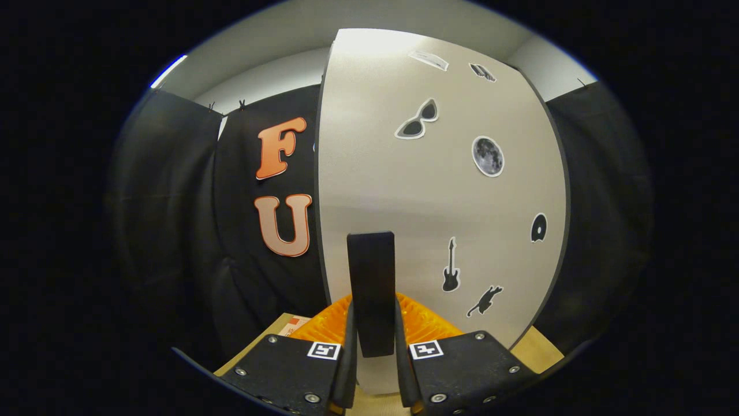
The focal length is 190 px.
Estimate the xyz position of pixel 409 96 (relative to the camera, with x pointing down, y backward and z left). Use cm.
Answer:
(-13.7, -15.1, -3.5)

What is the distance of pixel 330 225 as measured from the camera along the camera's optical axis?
6.22 inches

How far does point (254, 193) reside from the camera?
0.727 meters

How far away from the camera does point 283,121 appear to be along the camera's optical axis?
2.325ft

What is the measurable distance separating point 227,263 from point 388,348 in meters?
0.989

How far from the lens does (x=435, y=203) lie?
16.3 centimetres

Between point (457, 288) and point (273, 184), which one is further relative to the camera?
point (273, 184)

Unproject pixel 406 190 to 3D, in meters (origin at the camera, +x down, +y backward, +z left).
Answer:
(-0.025, -0.161, -0.027)

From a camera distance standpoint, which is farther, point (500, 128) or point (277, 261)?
point (277, 261)

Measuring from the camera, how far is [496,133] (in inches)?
6.11

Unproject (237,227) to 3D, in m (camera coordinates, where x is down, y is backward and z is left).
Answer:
(0.065, -0.740, 0.664)

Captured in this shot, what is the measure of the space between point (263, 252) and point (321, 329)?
809mm

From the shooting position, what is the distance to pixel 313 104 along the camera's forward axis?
0.696 metres

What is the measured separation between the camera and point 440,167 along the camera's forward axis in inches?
6.27

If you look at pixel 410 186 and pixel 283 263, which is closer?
pixel 410 186

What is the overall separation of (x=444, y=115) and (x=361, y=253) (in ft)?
0.542

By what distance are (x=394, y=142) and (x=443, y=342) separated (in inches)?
6.70

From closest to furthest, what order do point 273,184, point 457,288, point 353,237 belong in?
1. point 353,237
2. point 457,288
3. point 273,184

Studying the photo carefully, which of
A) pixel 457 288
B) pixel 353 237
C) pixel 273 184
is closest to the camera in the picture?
pixel 353 237

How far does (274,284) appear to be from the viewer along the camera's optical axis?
74.1 cm

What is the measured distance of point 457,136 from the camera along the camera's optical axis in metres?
0.156

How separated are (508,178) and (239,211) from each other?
0.978m

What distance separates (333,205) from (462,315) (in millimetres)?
197
